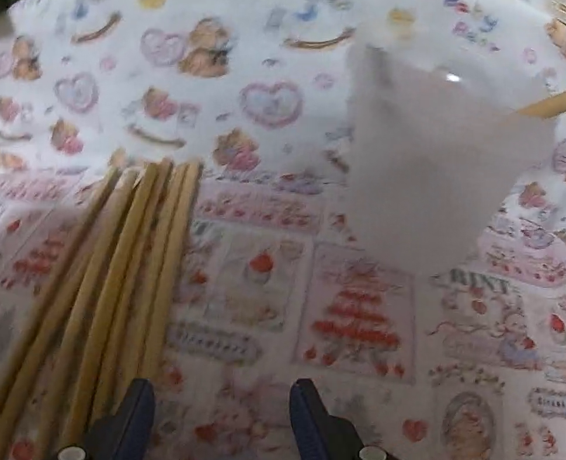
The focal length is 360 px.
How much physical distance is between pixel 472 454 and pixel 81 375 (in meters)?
0.16

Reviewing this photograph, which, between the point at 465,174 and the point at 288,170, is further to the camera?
the point at 288,170

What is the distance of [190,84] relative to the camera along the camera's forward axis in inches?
7.77

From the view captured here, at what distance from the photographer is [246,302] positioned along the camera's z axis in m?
0.16

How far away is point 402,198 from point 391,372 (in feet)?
0.23

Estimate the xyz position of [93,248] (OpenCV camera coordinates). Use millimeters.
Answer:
(-102, 8, 174)

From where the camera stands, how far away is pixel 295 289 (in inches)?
6.47

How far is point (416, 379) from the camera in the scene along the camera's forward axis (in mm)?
132

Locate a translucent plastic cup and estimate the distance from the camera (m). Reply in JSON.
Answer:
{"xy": [441, 158], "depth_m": 0.120}

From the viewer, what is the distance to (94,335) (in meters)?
0.13

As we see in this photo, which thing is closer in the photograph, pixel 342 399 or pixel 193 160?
pixel 342 399

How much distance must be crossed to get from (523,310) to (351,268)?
4.05 inches

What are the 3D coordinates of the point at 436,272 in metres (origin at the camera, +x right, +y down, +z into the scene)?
(0.081, 0.019, 0.175)

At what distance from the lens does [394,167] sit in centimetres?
13.8

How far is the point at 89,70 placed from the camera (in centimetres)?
19.0

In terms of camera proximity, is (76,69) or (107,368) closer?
(107,368)

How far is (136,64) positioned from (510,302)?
25.2 cm

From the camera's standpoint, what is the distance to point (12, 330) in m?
0.14
